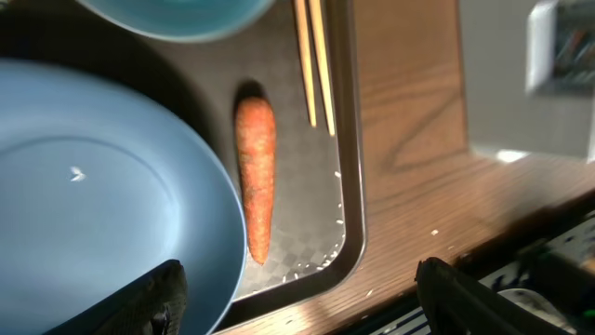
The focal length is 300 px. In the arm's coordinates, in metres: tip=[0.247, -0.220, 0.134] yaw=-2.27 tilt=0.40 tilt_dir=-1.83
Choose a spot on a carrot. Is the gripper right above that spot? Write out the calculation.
Carrot: pixel (256, 177)
Going straight down, the gripper lands at: (230, 162)
Gap right in the picture ≈ 0.016 m
Gap up in the picture ≈ -0.008 m
Picture right, in the arm's axes = (cos(yaw), sin(yaw)) = (cos(-2.27), sin(-2.27)) = (-0.644, -0.765)
Picture up, in the arm's axes = (-sin(yaw), cos(yaw)) = (0.765, -0.644)
Move = gap right * picture right + gap up * picture up = 0.016 * (-0.644, -0.765) + (-0.008) * (0.765, -0.644) = (-0.016, -0.007) m
Target = tip + move = (0.247, -0.220) + (-0.016, -0.007) = (0.231, -0.227) m
Length of the move = sqrt((-0.016)^2 + (-0.007)^2) = 0.017 m
Lined up (within 0.02 m)? 0.017 < 0.02, so yes
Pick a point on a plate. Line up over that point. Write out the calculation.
Plate: pixel (93, 205)
Going straight down, the gripper lands at: (230, 162)
Gap right in the picture ≈ -0.090 m
Gap up in the picture ≈ -0.021 m
Picture right, in the arm's axes = (cos(yaw), sin(yaw)) = (cos(-2.27), sin(-2.27)) = (-0.644, -0.765)
Picture up, in the arm's axes = (-sin(yaw), cos(yaw)) = (0.765, -0.644)
Move = gap right * picture right + gap up * picture up = -0.090 * (-0.644, -0.765) + (-0.021) * (0.765, -0.644) = (0.042, 0.082) m
Target = tip + move = (0.247, -0.220) + (0.042, 0.082) = (0.289, -0.138) m
Length of the move = sqrt(0.042^2 + 0.082^2) = 0.092 m
Lined up already (within 0.02 m)? 0.092 >= 0.02, so no
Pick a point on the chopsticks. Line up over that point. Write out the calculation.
Chopsticks: pixel (322, 58)
Going straight down, the gripper lands at: (230, 162)
Gap right in the picture ≈ 0.069 m
Gap up in the picture ≈ 0.074 m
Picture right, in the arm's axes = (cos(yaw), sin(yaw)) = (cos(-2.27), sin(-2.27)) = (-0.644, -0.765)
Picture up, in the arm's axes = (-sin(yaw), cos(yaw)) = (0.765, -0.644)
Move = gap right * picture right + gap up * picture up = 0.069 * (-0.644, -0.765) + 0.074 * (0.765, -0.644) = (0.012, -0.100) m
Target = tip + move = (0.247, -0.220) + (0.012, -0.100) = (0.259, -0.320) m
Length of the move = sqrt(0.012^2 + (-0.100)^2) = 0.101 m
Lined up already (within 0.02 m)? 0.101 >= 0.02, so no
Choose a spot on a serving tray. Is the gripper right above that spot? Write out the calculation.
Serving tray: pixel (311, 223)
Going straight down, the gripper lands at: (230, 162)
Gap right in the picture ≈ 0.066 m
Gap up in the picture ≈ -0.060 m
Picture right, in the arm's axes = (cos(yaw), sin(yaw)) = (cos(-2.27), sin(-2.27)) = (-0.644, -0.765)
Picture up, in the arm's axes = (-sin(yaw), cos(yaw)) = (0.765, -0.644)
Move = gap right * picture right + gap up * picture up = 0.066 * (-0.644, -0.765) + (-0.060) * (0.765, -0.644) = (-0.088, -0.012) m
Target = tip + move = (0.247, -0.220) + (-0.088, -0.012) = (0.159, -0.232) m
Length of the move = sqrt((-0.088)^2 + (-0.012)^2) = 0.089 m
Lined up (within 0.02 m)? 0.089 >= 0.02, so no
